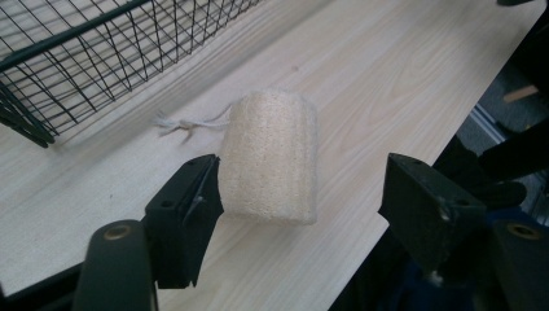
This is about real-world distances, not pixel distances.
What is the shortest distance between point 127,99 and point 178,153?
0.053 metres

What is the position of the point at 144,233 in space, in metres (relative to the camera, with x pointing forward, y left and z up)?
(0.066, 0.031, -0.018)

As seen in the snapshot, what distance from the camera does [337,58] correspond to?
26.4 centimetres

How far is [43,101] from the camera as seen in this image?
18.4cm

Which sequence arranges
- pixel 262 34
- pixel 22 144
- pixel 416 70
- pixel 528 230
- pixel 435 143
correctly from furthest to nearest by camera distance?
1. pixel 416 70
2. pixel 435 143
3. pixel 262 34
4. pixel 22 144
5. pixel 528 230

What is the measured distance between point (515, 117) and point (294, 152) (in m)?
1.562

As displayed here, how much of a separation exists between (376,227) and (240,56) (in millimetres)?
181

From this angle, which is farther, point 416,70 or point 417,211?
point 416,70

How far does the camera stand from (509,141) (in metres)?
0.437

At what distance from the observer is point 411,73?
0.942 ft

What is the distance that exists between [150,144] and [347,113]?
164mm

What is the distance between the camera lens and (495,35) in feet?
1.129

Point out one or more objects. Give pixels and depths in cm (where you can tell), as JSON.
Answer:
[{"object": "loofah", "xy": [272, 156], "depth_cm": 15.4}, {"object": "short white string", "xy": [184, 123]}]

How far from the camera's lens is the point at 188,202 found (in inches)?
2.92

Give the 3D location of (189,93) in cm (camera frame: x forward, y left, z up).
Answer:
(21.5, 6.5, 4.7)

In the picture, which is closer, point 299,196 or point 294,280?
point 299,196

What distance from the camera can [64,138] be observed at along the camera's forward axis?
0.183 metres

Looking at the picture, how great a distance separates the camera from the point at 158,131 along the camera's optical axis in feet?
0.659
